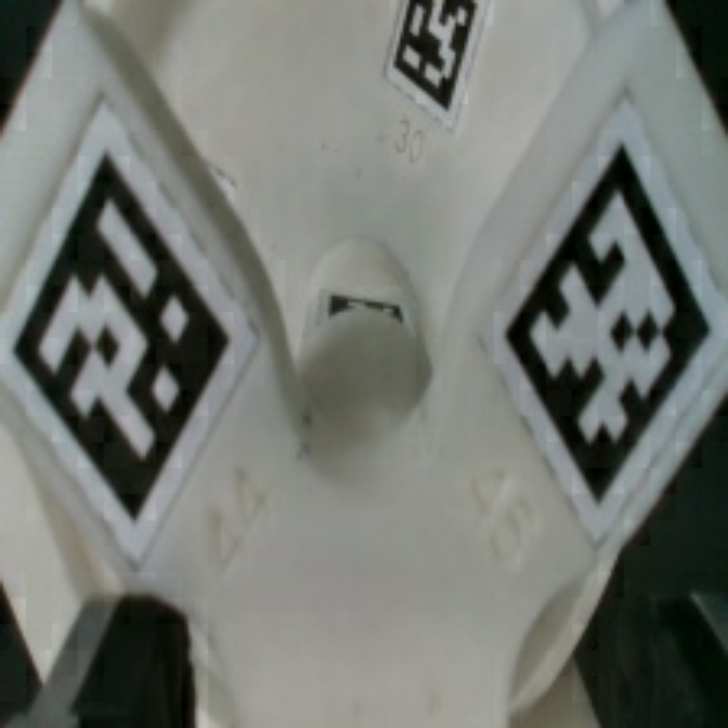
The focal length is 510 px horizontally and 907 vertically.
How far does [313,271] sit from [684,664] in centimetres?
13.2

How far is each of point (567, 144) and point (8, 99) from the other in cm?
18.1

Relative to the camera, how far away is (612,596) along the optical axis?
20.1 centimetres

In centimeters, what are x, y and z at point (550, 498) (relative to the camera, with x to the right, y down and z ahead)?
(2.5, 1.1, 7.2)

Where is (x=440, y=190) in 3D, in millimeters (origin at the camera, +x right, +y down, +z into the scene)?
(24, -32, 176)

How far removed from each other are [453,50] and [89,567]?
0.160 m

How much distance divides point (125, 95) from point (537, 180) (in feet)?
0.172

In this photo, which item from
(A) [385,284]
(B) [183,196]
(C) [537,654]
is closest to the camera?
(B) [183,196]

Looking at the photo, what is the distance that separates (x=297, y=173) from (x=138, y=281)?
0.364ft

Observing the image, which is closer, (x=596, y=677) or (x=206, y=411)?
(x=206, y=411)

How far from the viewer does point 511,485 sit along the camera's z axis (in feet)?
0.236

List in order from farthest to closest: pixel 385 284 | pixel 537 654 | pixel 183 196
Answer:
1. pixel 537 654
2. pixel 385 284
3. pixel 183 196

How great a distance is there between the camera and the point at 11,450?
16.1cm

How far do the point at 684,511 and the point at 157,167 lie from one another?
0.679ft

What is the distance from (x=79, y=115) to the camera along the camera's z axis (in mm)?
64

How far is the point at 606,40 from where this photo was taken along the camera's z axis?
2.55 inches

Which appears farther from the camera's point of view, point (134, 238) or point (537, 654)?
point (537, 654)

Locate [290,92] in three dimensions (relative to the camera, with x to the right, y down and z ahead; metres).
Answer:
(-0.026, -0.049, 0.169)

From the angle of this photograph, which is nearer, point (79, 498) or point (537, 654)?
point (79, 498)

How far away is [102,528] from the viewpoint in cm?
7.2

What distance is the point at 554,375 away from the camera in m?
0.069

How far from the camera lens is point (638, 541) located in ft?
0.662

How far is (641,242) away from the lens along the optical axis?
0.066 meters
